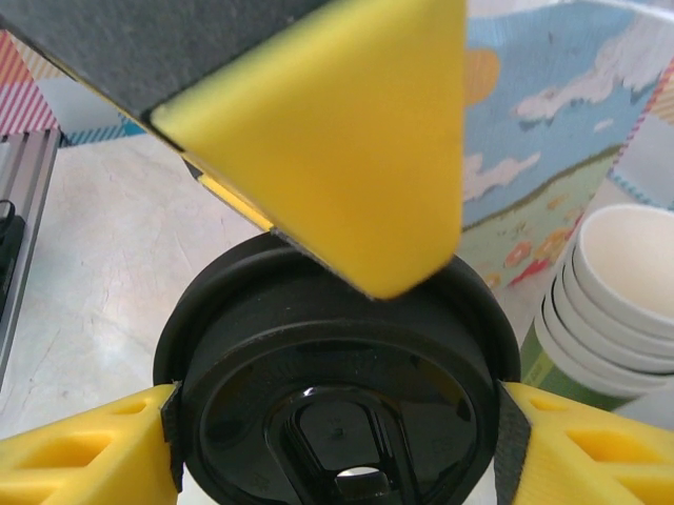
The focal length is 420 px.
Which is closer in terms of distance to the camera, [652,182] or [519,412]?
[519,412]

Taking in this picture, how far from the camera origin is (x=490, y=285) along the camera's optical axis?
39.4 centimetres

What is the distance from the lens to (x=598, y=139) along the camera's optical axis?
0.306 meters

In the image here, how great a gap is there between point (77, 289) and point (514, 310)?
0.442m

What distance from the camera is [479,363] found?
8.4 centimetres

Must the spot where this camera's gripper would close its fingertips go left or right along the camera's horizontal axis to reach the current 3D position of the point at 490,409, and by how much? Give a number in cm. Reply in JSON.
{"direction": "right", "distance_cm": 3.2}

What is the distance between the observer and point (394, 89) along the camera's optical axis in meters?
0.044

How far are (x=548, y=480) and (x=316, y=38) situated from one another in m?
0.074

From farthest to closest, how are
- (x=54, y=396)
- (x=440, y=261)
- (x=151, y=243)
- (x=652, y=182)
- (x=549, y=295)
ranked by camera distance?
(x=652, y=182) > (x=151, y=243) > (x=54, y=396) > (x=549, y=295) > (x=440, y=261)

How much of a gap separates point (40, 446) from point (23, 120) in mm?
730

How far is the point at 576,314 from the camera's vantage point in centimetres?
22.9

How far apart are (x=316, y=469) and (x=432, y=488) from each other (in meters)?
0.028

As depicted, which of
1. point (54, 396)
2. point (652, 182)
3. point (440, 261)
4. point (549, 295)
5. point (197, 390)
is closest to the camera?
point (440, 261)

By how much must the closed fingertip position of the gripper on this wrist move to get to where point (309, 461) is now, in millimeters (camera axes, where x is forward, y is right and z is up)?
(2, -7, -13)

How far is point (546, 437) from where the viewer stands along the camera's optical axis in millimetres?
68

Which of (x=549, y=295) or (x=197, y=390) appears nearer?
(x=197, y=390)

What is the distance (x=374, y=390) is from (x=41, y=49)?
75 mm

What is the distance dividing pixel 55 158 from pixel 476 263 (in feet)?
1.924

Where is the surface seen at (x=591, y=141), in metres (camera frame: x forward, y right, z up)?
(0.302, 0.191, 0.083)

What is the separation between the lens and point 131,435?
70 millimetres

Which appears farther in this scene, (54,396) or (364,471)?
(54,396)

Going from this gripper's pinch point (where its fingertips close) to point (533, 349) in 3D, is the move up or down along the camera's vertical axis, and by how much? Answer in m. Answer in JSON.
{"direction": "down", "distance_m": 0.031}

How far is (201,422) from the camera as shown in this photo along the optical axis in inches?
3.41

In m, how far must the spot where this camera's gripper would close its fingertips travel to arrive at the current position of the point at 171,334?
0.041

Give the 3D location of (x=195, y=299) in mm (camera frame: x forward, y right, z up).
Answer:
(91, -30, -10)

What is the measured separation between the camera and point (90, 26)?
40mm

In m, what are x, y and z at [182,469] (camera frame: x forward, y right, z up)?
(0.089, -0.032, -0.047)
